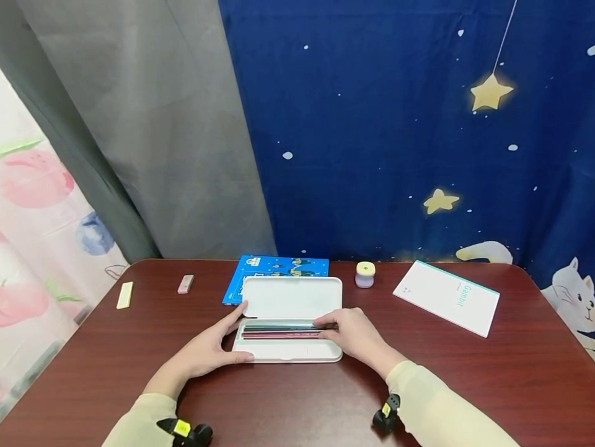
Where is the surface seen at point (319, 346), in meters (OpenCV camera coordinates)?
(0.042, 0.257, 0.549)

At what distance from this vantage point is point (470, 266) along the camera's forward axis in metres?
0.703

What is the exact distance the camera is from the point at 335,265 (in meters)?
0.737

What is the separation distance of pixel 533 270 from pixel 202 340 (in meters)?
0.753

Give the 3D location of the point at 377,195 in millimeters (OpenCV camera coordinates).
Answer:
(166, -64, 593)

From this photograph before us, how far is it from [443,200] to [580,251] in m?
0.294

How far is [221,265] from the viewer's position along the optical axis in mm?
751

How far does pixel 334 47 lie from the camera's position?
44.0 cm

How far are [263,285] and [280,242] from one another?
142 millimetres

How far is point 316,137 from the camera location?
533mm

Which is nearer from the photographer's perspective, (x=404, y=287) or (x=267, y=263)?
(x=404, y=287)

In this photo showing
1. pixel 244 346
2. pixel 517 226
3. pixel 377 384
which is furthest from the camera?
pixel 517 226

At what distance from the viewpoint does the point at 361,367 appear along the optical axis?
0.519m

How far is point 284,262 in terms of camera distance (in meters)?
0.741

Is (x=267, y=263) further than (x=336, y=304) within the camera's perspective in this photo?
Yes

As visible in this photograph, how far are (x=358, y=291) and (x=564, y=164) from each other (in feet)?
1.711

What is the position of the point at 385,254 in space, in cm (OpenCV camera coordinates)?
(22.0, 8.6, 71.3)

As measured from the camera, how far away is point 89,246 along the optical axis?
67.3 cm

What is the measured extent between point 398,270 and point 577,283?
35.7 centimetres

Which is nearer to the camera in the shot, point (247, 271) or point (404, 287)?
point (404, 287)

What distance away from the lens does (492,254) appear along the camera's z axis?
688 mm

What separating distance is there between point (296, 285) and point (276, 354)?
5.67 inches

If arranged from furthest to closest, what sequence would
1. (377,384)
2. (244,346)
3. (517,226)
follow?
(517,226), (244,346), (377,384)
